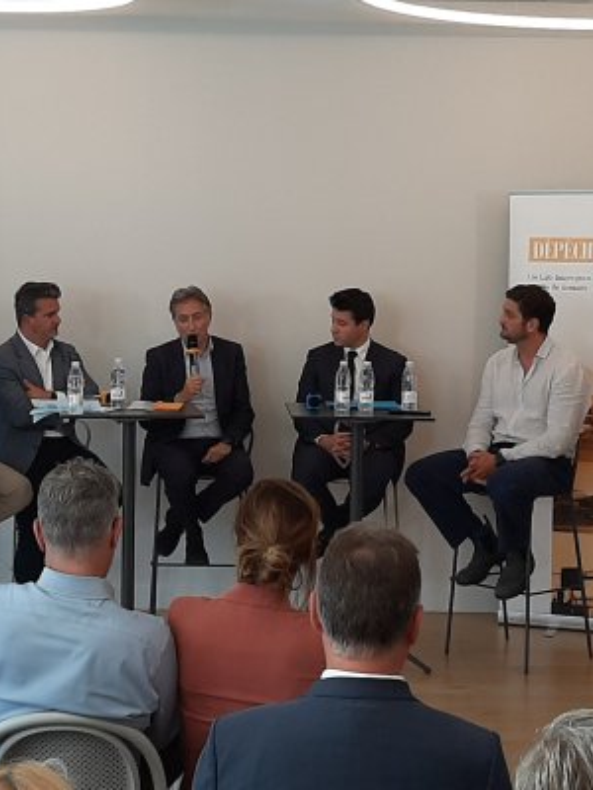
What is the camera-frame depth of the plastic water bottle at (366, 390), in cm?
685.5
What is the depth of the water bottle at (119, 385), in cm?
633.2
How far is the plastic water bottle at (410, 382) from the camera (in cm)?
674.4
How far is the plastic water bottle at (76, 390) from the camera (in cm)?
666.0
